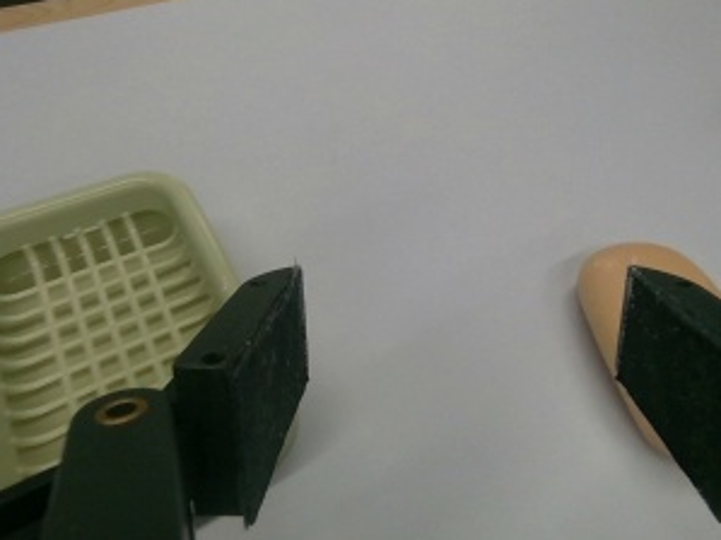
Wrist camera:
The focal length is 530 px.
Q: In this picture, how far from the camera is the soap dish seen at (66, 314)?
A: 0.197 m, roughly.
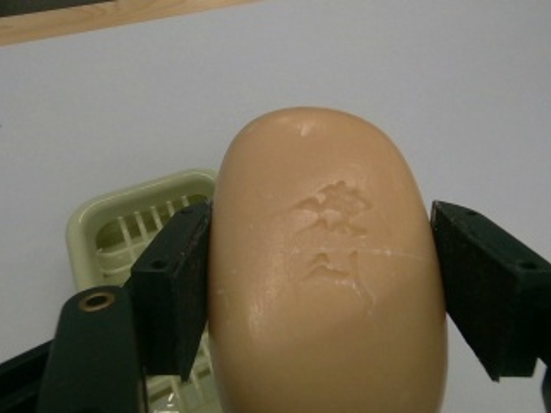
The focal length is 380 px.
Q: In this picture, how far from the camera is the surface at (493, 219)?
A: 0.246 m, roughly.
